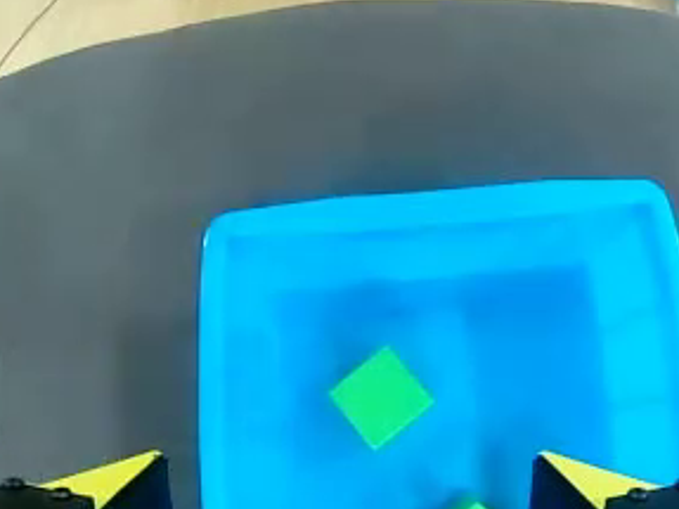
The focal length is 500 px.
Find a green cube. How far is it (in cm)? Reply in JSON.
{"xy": [382, 396], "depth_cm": 18.3}
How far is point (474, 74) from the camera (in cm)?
26.2
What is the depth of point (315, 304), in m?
0.23
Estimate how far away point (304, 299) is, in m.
0.23
